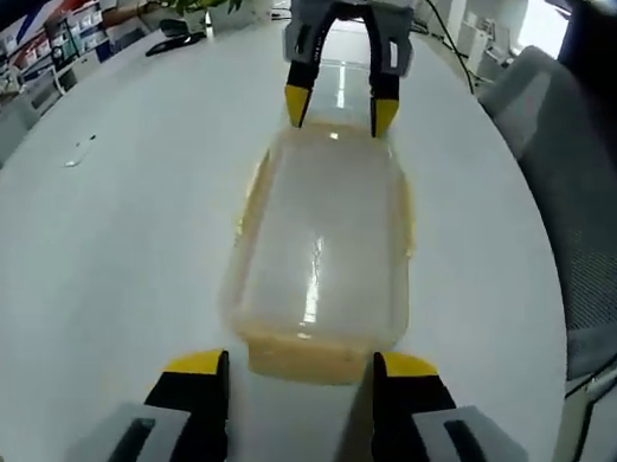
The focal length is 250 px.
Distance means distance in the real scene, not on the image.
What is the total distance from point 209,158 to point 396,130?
7.32 inches

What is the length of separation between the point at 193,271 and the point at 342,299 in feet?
0.316

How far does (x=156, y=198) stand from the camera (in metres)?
0.182

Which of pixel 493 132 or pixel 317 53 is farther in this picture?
pixel 493 132

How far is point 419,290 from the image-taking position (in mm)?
147

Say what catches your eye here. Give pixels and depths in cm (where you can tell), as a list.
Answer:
- dark phone (174, 43): 46.8 cm
- grey mesh chair (603, 241)
- white table (82, 241)
- clear plastic container (319, 252)

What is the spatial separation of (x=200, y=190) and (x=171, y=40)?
2.215 feet

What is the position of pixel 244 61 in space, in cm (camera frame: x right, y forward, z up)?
(-10.6, 34.3, 28.8)

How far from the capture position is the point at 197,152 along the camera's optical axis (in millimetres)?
211

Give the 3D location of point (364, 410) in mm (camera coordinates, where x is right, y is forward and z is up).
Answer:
(31, 109, -97)

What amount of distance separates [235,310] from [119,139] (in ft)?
0.905

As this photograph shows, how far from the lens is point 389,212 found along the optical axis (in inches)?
6.97

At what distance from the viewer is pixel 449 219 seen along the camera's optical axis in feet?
0.581

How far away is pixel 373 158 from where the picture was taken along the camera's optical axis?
0.208 m

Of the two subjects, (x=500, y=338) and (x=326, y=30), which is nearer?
(x=500, y=338)

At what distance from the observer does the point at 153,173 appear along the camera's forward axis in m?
0.198

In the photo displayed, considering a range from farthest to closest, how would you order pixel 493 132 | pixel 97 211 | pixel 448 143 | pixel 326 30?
pixel 493 132 > pixel 448 143 > pixel 97 211 > pixel 326 30

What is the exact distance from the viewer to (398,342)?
0.129 meters
